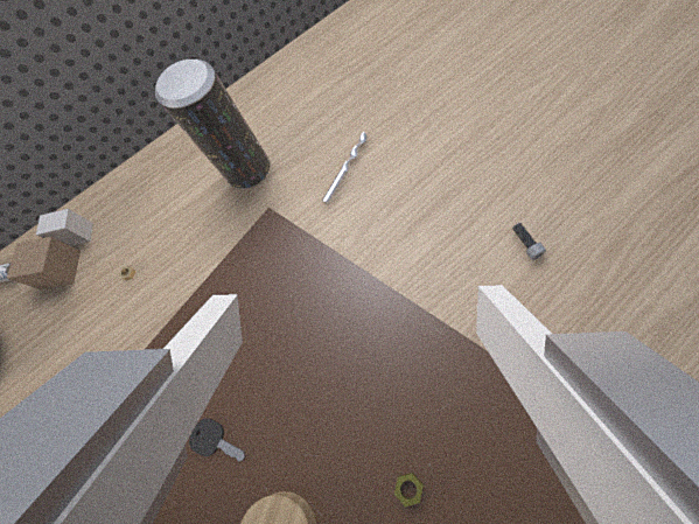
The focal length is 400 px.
In the wrist view, the vertical jog that puts the tool tip in line with the key seen at [211, 440] is 187 mm down.
From the fingertips, the distance to the block seen at [65, 226] comes to 422 mm.
From the fingertips, the distance to the cube seen at [44, 264] comes to 411 mm.
The gripper's vertical error to the can seen at [212, 121], expressed in its own frame, is 73 mm up.
